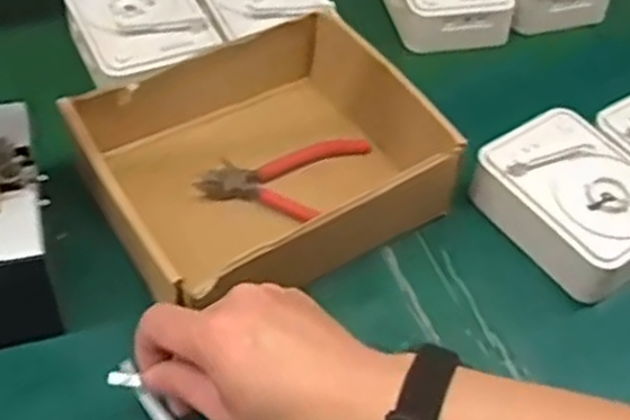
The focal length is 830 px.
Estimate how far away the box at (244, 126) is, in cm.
56.9
